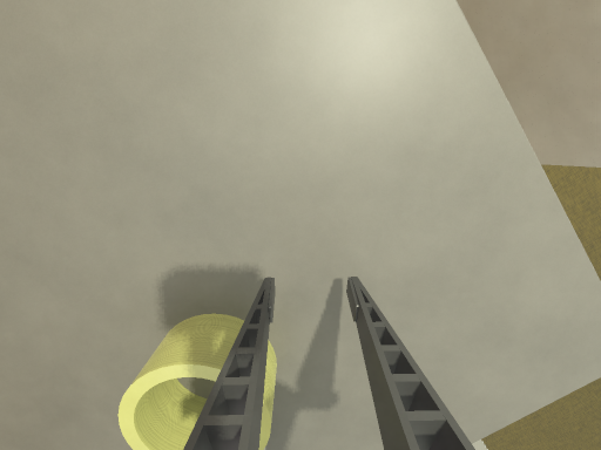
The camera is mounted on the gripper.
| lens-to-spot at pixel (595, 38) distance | 30.2 centimeters |
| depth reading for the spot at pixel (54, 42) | 14.4 centimeters |
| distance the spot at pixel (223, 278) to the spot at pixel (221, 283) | 0.4 centimeters |
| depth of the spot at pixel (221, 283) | 18.6 centimeters |
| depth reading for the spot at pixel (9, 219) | 17.1 centimeters |
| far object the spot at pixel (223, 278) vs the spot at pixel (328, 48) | the spot at pixel (223, 278) |
